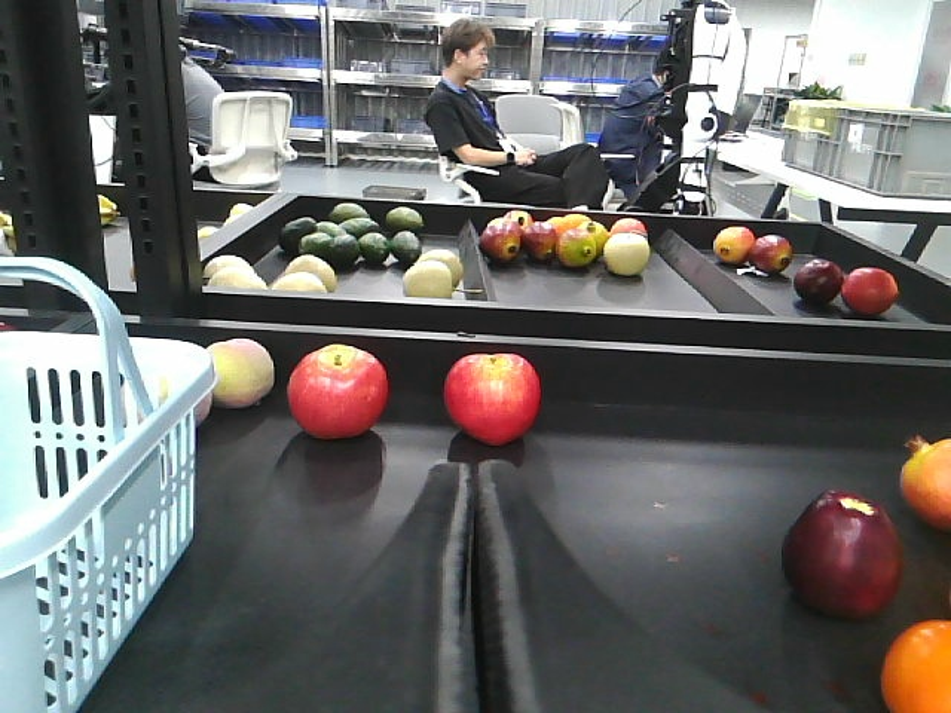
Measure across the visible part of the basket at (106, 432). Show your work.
Actual size ≈ 21.8 cm
Opposite edges: (106, 297), (106, 664)
Size in pixels = 664 − 297 = 367 px
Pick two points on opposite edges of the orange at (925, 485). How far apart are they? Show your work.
Actual size ≈ 6.9 cm
Opposite edges: (925, 440), (925, 520)
Size in pixels = 520 − 440 = 80 px
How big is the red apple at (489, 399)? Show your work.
Actual size ≈ 9.5 cm
Opposite edges: (445, 399), (540, 399)
Size in pixels = 540 − 445 = 95 px
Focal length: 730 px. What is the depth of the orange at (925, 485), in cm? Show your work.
Distance = focal length × actual size ÷ size in pixels = 730 × 6.9 ÷ 80 = 63.0 cm
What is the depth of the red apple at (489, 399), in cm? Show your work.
Distance = focal length × actual size ÷ size in pixels = 730 × 9.5 ÷ 95 = 73.0 cm
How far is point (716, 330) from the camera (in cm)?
93.6
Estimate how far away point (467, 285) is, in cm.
120.4
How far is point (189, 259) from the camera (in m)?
0.892
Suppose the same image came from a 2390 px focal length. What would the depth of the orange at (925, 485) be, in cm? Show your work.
Distance = focal length × actual size ÷ size in pixels = 2390 × 6.9 ÷ 80 = 206.1 cm
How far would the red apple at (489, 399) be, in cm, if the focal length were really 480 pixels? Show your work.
Distance = focal length × actual size ÷ size in pixels = 480 × 9.5 ÷ 95 = 48.0 cm
